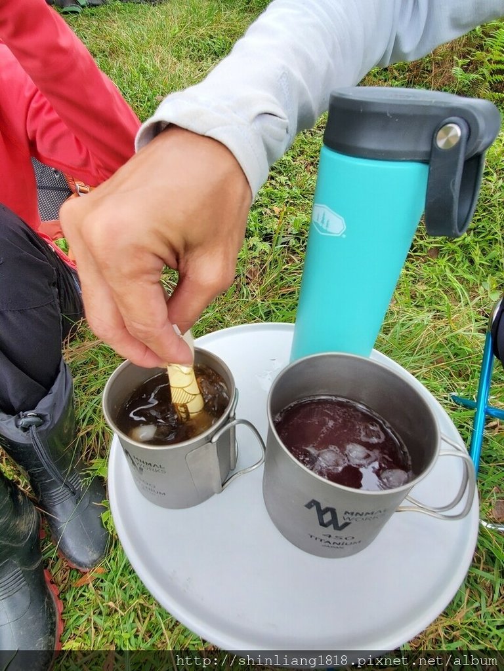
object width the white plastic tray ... 20.6 centimeters.
